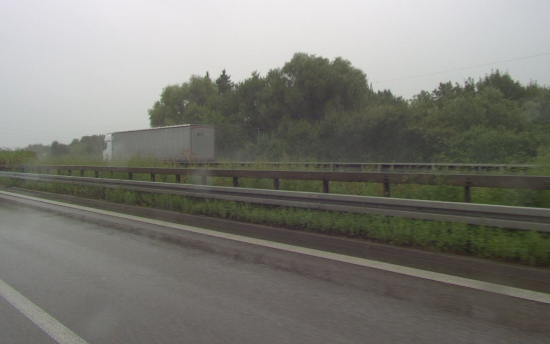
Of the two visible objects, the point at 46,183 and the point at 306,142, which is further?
the point at 306,142

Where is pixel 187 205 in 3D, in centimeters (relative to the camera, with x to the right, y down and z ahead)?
(-228, 83, 1004)

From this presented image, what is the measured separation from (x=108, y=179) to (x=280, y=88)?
3580 centimetres

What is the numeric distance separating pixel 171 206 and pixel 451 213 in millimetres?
7171

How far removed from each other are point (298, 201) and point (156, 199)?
519cm

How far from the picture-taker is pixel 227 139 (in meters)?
31.8

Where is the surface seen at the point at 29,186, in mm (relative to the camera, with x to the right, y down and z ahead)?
(-11612, 646, 18160)

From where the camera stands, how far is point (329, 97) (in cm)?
4782

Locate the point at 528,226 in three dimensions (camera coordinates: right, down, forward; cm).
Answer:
(340, 71, 525)

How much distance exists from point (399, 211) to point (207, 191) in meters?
5.03

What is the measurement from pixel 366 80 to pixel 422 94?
34.5 metres

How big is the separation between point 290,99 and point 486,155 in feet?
80.4

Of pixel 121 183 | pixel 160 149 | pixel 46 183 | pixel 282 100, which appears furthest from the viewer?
pixel 282 100

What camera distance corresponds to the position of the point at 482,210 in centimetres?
565

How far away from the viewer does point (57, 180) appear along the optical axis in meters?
16.5

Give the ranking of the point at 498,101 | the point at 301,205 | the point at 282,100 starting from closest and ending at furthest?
1. the point at 301,205
2. the point at 498,101
3. the point at 282,100

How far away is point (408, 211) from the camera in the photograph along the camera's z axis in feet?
20.7

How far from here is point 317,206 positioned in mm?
7440

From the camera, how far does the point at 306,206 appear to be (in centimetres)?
762

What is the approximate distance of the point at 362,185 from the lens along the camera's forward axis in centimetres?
867

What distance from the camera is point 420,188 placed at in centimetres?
635

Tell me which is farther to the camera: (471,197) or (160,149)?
(160,149)

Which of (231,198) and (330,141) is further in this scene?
(330,141)
